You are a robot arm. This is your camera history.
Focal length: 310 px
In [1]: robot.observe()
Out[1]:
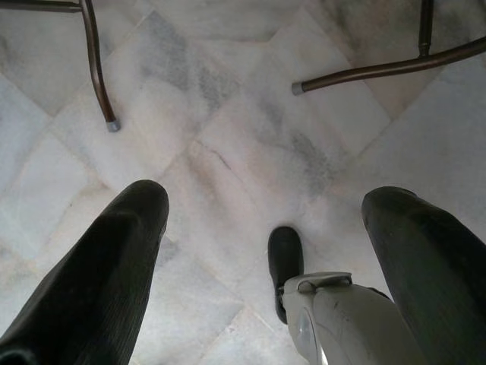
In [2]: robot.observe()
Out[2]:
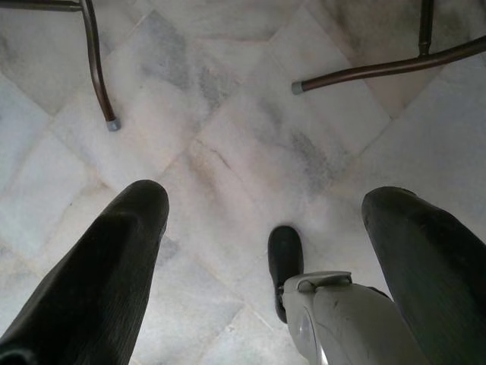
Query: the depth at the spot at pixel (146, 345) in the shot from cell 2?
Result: 63.7 cm
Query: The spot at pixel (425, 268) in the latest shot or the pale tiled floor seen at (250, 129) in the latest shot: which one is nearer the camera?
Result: The spot at pixel (425, 268) in the latest shot
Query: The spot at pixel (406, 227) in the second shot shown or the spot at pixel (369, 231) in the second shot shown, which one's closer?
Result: The spot at pixel (406, 227) in the second shot shown
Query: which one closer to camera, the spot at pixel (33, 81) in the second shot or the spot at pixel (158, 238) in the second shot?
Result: The spot at pixel (158, 238) in the second shot
